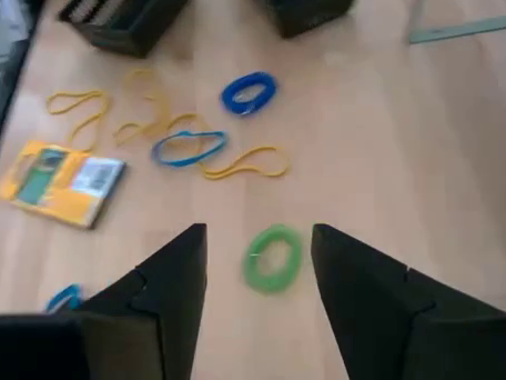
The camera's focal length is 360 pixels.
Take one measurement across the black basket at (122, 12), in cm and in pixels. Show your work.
Real size ≈ 13.3 cm
Opposite edges: (59, 18), (174, 18)
Size in the image = 174 - 59 = 115 px
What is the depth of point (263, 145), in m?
0.342
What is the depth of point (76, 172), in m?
0.356
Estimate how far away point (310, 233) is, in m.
0.293
